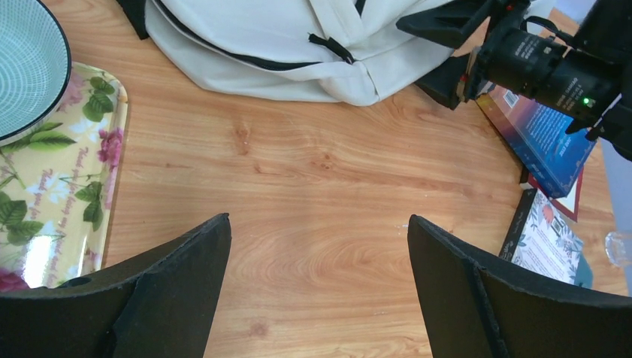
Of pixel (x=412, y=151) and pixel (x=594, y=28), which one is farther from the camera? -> Pixel (x=412, y=151)
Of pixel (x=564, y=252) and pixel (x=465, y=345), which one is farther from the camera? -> Pixel (x=564, y=252)
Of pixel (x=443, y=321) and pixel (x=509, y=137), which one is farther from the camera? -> Pixel (x=509, y=137)
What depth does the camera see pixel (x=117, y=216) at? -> 24.4 cm
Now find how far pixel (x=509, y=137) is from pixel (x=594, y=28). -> 23.8 cm
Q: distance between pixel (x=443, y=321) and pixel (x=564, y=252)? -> 51.8 cm
